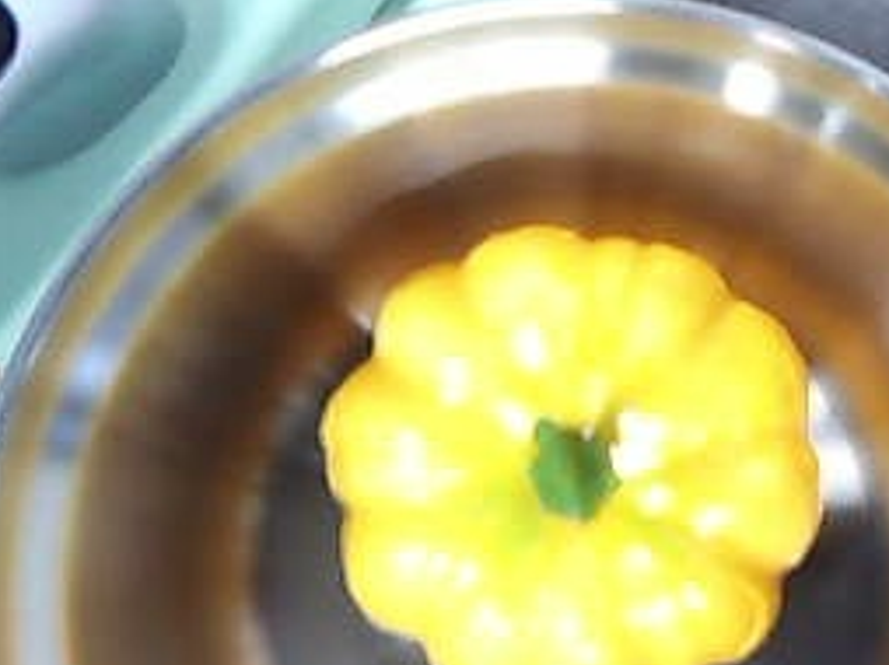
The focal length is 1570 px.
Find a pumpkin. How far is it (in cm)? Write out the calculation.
Position in the image: (572, 470)
Endpoints: (369, 361), (783, 582)
Apparent span = √((783 − 369)² + (582 − 361)²) = 469 px
Actual span ≈ 7.2 cm
Distance from the camera = focal length × actual span ÷ apparent span = 1570 × 7.2 ÷ 469 = 24.1 cm
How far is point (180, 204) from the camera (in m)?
0.203
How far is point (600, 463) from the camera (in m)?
0.234
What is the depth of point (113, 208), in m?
0.198
